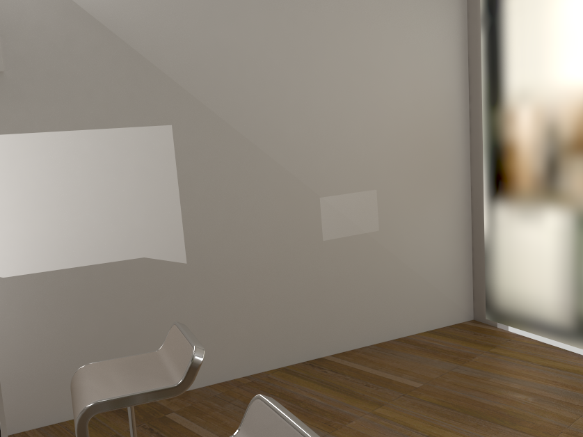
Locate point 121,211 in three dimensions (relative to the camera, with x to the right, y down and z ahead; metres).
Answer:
(-0.99, -0.04, 3.59)

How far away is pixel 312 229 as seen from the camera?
417cm

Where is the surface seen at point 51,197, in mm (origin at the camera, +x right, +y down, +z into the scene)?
(-1320, -113, 3408)

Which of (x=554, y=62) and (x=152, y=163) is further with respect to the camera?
(x=554, y=62)

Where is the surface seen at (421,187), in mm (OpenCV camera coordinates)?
(966, -229, 4565)

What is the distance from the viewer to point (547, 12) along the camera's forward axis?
13.0 ft

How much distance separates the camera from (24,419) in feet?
11.3

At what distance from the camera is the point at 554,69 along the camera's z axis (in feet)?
13.0

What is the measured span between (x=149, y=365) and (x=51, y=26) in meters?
2.05

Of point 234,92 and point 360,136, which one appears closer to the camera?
point 234,92

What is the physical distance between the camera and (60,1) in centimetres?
335

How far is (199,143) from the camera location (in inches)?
148

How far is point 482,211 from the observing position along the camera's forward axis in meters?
4.70

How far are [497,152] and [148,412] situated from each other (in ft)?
9.73

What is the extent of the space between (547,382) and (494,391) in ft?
1.16

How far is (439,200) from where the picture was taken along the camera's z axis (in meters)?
4.65

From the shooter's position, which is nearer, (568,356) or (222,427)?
(222,427)

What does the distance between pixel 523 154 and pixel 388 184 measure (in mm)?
941

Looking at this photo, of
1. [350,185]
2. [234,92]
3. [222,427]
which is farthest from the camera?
[350,185]

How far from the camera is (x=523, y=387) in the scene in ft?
11.8

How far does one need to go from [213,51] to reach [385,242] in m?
1.79

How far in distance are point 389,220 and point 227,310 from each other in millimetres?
1363

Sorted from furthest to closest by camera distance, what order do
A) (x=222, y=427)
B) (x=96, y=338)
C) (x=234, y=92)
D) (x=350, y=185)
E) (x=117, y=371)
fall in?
(x=350, y=185) → (x=234, y=92) → (x=96, y=338) → (x=222, y=427) → (x=117, y=371)
